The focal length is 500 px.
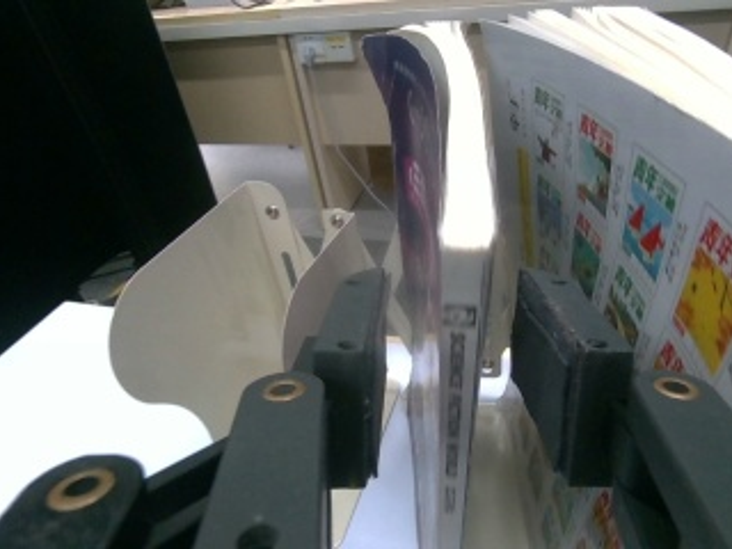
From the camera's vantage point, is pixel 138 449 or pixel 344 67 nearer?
pixel 138 449

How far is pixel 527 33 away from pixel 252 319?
251 millimetres

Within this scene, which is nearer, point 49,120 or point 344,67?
point 49,120

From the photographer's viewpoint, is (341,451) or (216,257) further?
(216,257)

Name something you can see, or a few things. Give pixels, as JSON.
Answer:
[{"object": "purple-covered book", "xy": [426, 229]}]

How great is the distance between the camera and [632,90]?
4.79 inches

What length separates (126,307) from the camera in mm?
249

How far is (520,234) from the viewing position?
0.799 ft

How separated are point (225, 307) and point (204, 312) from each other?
19 mm

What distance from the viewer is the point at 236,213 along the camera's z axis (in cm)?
31.9

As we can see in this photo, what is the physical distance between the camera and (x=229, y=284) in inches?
12.68

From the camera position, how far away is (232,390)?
333mm

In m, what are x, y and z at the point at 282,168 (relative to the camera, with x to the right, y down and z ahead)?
(-0.375, -0.485, 2.308)

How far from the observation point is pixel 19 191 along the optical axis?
130.8 centimetres

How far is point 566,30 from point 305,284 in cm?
16.4

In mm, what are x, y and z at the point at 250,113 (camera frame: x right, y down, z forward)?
(-371, -524, 1650)

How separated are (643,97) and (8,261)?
1.529m

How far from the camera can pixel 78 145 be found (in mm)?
1348
